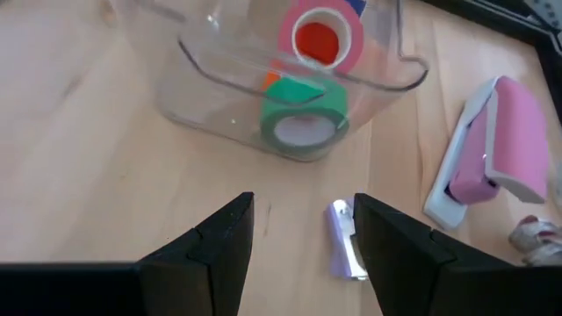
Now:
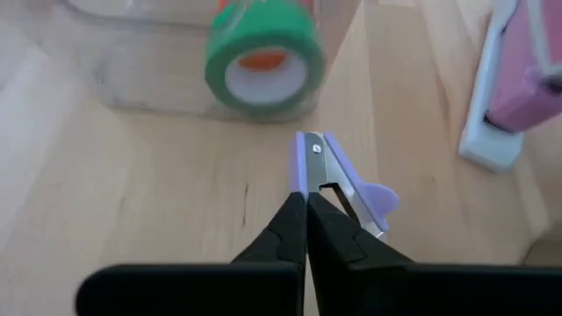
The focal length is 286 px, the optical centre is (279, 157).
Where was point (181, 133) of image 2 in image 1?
[224, 153]
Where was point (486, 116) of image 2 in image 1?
[447, 187]
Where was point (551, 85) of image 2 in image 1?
[489, 181]
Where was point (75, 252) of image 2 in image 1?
[135, 235]
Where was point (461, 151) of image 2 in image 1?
[425, 208]
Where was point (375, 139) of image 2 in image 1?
[367, 187]
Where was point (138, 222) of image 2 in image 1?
[185, 219]
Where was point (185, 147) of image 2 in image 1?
[226, 165]
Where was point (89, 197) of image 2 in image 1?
[147, 192]
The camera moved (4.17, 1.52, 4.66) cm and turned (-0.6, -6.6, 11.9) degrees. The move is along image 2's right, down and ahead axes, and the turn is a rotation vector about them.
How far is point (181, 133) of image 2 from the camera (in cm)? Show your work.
In image 1: (224, 153)
Lens distortion: small
Corrected for the turn = (224, 153) rotated by (0.6, 6.6, -11.9) degrees = (257, 158)
Parallax in x = 257 - 181 = 76 px
Pixels from centre = 257 - 279 = -22 px
Depth = (focal length * move right - pixels from centre * move ahead) / parallax = (286 * 4.17 - (-22) * 4.66) / 76 = (1192.62 - (-102.52)) / 76 = 1295.14 / 76 = 17.0 cm
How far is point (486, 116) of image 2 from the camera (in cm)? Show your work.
In image 1: (447, 187)
Lens distortion: small
Corrected for the turn = (447, 187) rotated by (0.6, 6.6, -11.9) degrees = (497, 145)
Parallax in y = 145 - 116 = 29 px
Pixels from centre = 145 - 157 = -12 px
Depth = (focal length * move down - pixels from centre * move ahead) / parallax = (286 * 1.52 - (-12) * 4.66) / 29 = (434.72 - (-55.92)) / 29 = 490.64 / 29 = 16.9 cm
